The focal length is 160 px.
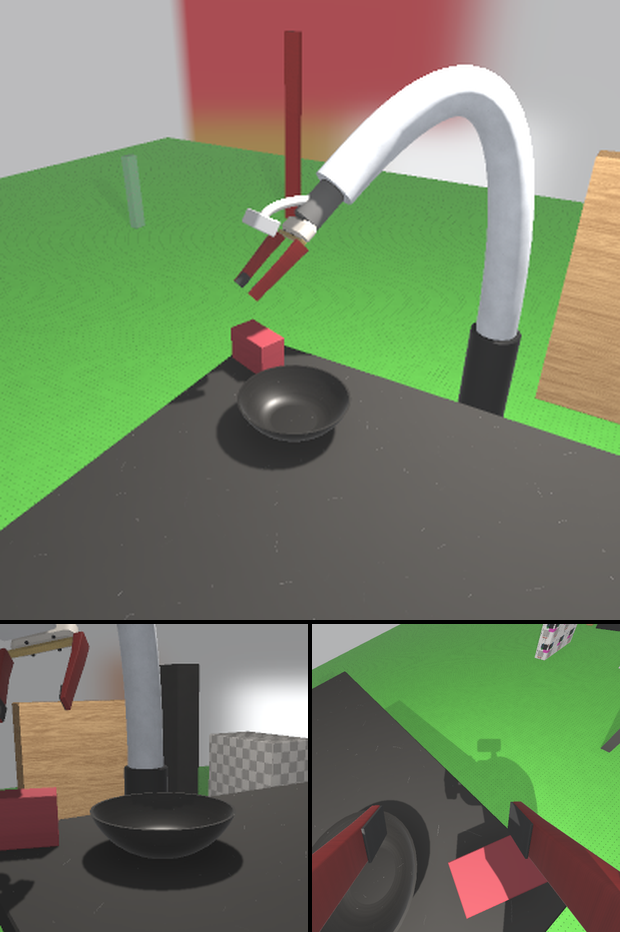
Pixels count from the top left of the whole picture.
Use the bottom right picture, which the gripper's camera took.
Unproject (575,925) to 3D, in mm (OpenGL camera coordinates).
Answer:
(505, -701, -829)

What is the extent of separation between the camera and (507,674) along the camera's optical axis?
6.334ft

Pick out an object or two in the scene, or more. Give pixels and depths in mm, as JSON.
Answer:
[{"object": "box", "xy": [493, 876], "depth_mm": 155}, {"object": "bowl", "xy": [376, 882], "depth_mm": 202}]

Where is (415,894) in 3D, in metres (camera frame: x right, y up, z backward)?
(-0.069, -0.152, -0.198)

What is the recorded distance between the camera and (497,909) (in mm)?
190

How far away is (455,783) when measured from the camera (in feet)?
0.91

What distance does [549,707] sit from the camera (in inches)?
62.80

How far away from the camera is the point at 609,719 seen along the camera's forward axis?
1457 millimetres

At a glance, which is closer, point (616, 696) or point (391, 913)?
point (391, 913)

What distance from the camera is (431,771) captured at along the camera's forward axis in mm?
293

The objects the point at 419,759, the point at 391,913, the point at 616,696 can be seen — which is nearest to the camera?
the point at 391,913

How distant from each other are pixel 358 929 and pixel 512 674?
7.649 feet

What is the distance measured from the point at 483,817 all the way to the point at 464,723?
1.47m

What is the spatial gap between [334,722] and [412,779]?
1.113 ft

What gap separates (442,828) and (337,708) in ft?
1.66

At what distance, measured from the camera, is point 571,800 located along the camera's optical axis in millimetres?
1134

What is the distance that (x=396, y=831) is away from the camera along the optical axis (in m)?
0.21
